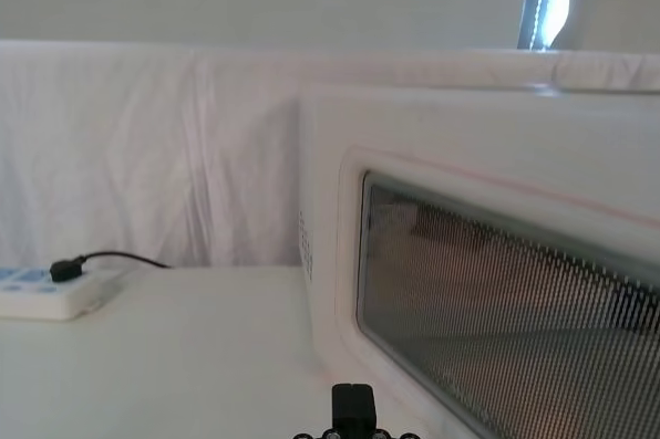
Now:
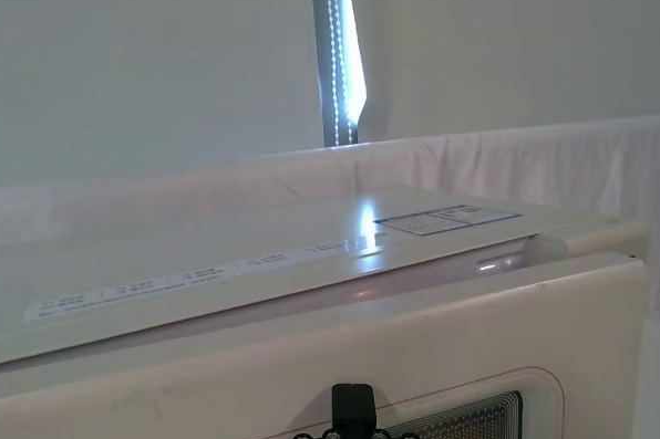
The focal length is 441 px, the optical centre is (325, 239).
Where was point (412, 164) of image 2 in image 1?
[605, 74]
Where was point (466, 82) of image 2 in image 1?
out of view
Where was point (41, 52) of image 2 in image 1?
out of view
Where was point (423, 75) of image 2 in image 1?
[631, 1]
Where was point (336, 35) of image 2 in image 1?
out of view
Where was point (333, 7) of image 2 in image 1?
out of view
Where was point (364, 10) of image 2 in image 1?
out of view
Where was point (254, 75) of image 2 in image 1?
out of view
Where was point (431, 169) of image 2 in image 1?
[621, 82]
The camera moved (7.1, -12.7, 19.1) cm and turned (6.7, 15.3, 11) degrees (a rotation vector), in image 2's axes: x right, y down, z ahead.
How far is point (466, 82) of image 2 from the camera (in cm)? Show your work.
In image 1: out of view, so can't triangulate
Depth ≈ 85.1 cm
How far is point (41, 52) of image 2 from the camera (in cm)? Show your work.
In image 1: out of view, so can't triangulate
Depth ≈ 62.0 cm
